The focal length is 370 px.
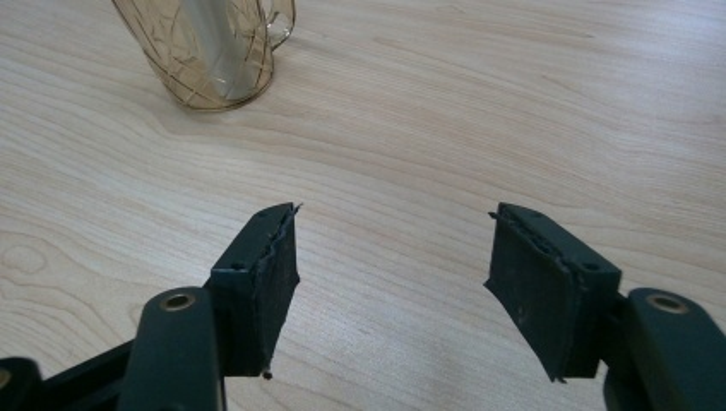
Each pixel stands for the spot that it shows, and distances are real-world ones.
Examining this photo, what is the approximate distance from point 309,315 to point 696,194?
0.20 m

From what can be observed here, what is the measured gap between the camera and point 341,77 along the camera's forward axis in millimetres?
242

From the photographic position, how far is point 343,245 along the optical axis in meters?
0.17

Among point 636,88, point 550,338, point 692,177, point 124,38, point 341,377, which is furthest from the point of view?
point 124,38

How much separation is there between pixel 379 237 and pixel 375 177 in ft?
0.12

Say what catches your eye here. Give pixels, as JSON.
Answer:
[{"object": "glass cup", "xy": [206, 52]}]

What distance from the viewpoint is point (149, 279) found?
167 mm

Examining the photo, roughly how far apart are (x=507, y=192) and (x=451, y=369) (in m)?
0.09

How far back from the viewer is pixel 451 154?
7.94 inches

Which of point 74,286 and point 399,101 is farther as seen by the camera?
point 399,101

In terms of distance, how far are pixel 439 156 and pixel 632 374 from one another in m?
0.15

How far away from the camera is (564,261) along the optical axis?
73 mm

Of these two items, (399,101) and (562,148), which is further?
(399,101)

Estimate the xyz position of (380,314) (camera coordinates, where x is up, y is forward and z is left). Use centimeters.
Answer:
(-4.5, 15.5, -0.8)

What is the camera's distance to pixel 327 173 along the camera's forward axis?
0.648 ft

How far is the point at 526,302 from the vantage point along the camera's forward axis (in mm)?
86

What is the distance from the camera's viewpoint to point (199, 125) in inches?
8.74

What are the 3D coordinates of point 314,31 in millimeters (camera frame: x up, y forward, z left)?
(128, 273, 35)
